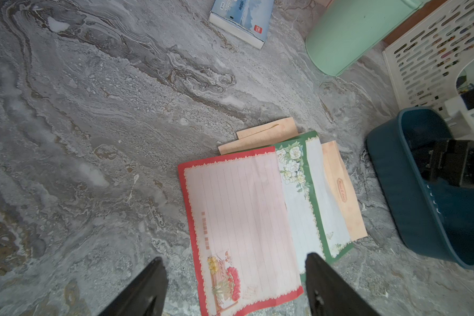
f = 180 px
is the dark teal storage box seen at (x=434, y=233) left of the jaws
no

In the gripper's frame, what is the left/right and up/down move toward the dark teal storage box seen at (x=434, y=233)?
right: 29cm and down: 12cm

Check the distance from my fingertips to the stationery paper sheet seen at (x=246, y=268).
14cm

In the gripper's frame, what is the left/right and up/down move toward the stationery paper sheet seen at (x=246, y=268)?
right: 1cm and down: 12cm

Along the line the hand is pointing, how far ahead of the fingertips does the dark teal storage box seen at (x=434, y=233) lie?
12cm

